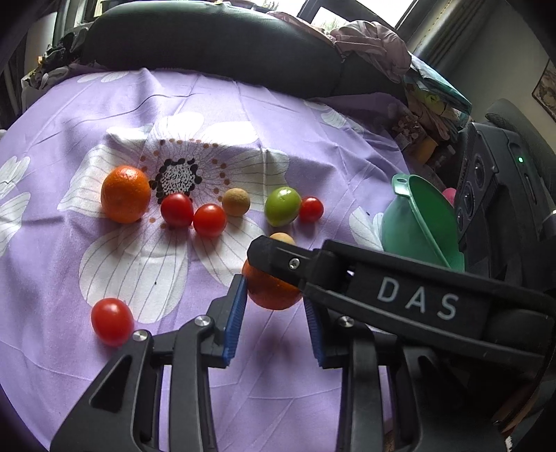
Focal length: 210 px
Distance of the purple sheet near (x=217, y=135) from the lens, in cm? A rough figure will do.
around 22 cm
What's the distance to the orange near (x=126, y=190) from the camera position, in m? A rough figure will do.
around 0.13 m
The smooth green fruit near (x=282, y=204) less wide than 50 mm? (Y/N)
Y
